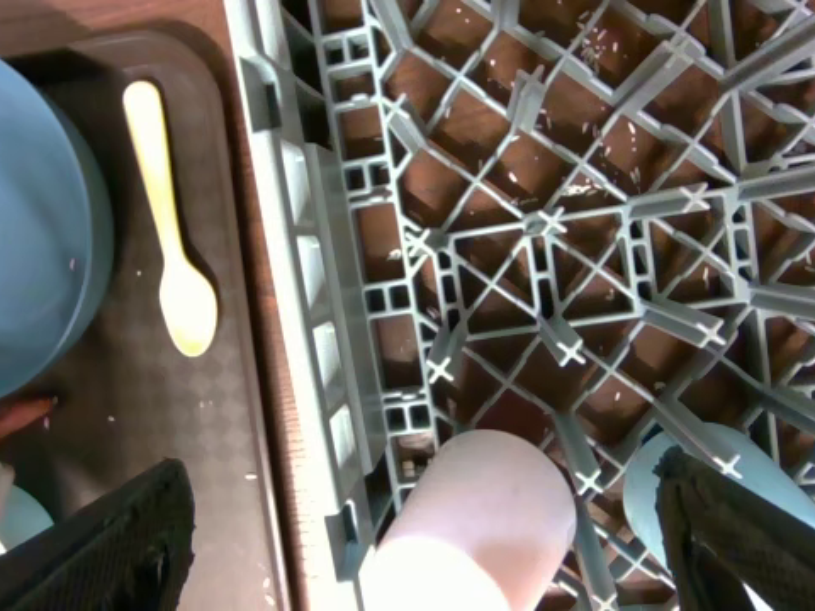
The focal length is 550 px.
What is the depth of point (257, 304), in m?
0.326
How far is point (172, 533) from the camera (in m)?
0.089
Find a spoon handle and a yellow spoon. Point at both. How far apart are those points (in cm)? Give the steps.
Spoon handle: at (141, 99), depth ~ 31.6 cm
Yellow spoon: at (187, 296), depth ~ 32.4 cm
Offset in the image plane ~ 11.6 cm
Depth offset = 32.4 - 31.6 = 0.8 cm
Distance = sqrt(offset in the image plane**2 + depth offset**2) = sqrt(11.6**2 + 0.8**2) = 11.6 cm
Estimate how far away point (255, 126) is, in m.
0.216
